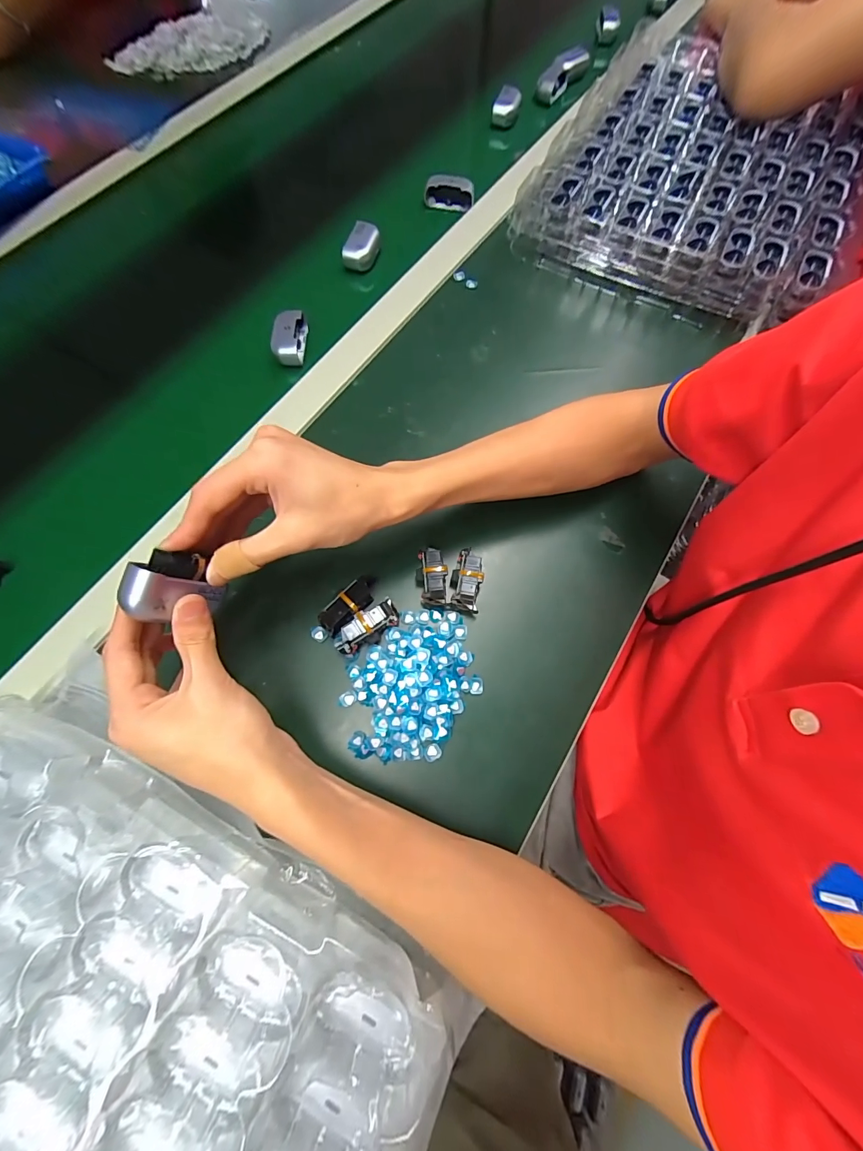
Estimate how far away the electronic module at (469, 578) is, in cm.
34.6
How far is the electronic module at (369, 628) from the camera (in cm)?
32.7
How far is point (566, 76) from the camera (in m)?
0.598
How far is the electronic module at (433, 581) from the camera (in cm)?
34.2
